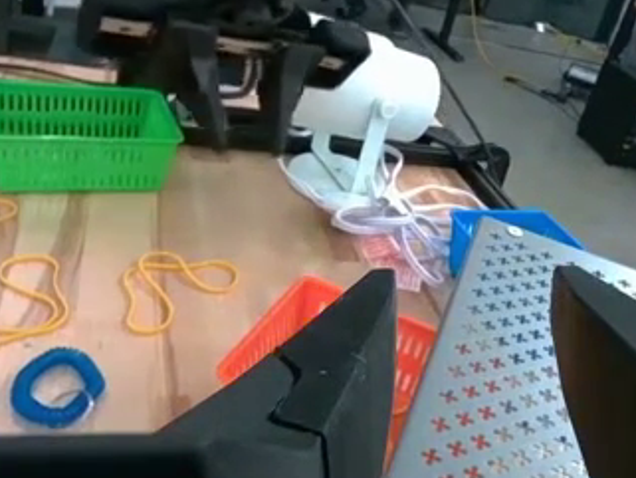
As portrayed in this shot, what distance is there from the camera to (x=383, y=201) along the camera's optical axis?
0.527 meters

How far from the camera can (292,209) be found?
0.637 metres

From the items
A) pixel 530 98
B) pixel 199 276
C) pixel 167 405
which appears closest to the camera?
pixel 167 405

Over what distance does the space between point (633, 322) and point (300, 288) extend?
36.1cm

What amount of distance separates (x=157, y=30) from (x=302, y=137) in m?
0.337

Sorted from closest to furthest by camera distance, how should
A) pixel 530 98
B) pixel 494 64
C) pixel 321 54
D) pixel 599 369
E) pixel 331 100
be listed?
pixel 599 369 < pixel 321 54 < pixel 331 100 < pixel 530 98 < pixel 494 64

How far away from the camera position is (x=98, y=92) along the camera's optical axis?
2.122 ft

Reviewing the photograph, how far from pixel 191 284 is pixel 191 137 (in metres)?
0.244

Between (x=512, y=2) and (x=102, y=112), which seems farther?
(x=512, y=2)

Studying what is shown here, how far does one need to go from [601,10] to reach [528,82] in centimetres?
92.9

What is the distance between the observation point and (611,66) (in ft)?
11.098

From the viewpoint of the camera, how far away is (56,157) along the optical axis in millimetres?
563

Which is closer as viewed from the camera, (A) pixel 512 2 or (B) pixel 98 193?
(B) pixel 98 193

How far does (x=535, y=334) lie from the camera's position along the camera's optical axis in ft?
1.035

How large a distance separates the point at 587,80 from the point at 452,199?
4376mm

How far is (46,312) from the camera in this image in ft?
1.518

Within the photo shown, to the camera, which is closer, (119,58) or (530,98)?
(119,58)

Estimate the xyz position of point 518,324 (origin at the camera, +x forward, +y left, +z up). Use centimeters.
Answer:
(32.1, -10.2, -4.4)

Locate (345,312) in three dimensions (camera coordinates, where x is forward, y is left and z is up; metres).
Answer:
(0.088, -0.004, -0.010)

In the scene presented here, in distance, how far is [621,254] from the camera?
8.405 ft

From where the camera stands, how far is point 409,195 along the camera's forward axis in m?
0.683

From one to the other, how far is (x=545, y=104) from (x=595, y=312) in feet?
14.778

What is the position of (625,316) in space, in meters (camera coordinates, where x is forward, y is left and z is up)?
(0.081, -0.041, -0.010)
